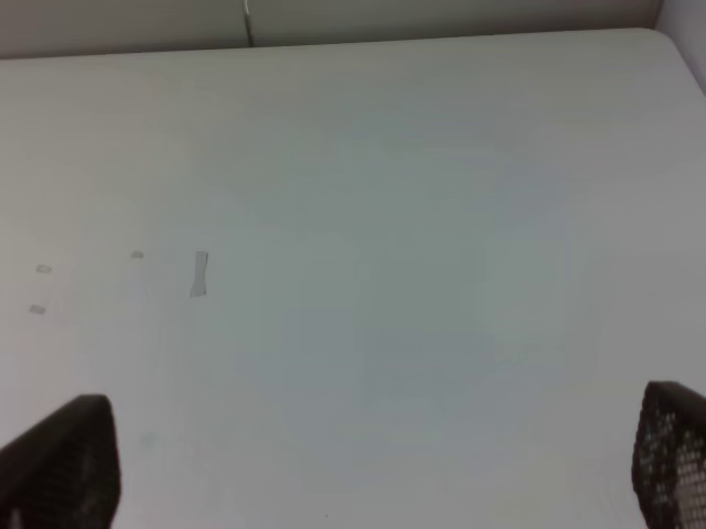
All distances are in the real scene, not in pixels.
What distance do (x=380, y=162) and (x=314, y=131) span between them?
6.8 cm

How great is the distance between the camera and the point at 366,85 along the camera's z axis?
24.46 inches

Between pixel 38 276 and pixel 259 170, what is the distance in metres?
0.183

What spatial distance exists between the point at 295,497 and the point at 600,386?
19.7 centimetres

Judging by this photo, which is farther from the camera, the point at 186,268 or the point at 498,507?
the point at 186,268

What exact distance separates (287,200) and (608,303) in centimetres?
24.8

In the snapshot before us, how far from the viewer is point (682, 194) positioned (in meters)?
0.520

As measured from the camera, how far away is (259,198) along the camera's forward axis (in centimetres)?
52.9

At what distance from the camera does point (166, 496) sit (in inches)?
14.94

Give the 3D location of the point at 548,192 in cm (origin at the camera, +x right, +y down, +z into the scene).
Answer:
(15.0, -5.7, 52.5)

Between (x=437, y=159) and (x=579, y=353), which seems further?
(x=437, y=159)

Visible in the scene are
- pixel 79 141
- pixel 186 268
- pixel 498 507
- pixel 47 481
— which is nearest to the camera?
pixel 47 481

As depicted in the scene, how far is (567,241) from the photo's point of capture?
1.616ft

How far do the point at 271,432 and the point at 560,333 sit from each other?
196mm

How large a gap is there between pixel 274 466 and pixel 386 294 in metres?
0.141

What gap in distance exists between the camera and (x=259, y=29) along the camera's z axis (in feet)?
2.256

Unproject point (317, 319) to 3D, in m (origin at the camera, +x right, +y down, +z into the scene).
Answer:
(-0.026, 0.036, 0.454)

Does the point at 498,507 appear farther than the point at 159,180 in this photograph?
No

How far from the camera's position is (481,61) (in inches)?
25.19

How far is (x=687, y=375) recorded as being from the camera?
0.420 m

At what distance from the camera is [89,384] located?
42.7 cm

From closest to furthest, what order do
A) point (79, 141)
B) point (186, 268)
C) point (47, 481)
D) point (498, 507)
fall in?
point (47, 481), point (498, 507), point (186, 268), point (79, 141)

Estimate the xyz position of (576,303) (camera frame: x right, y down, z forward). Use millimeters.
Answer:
(149, 26, 457)
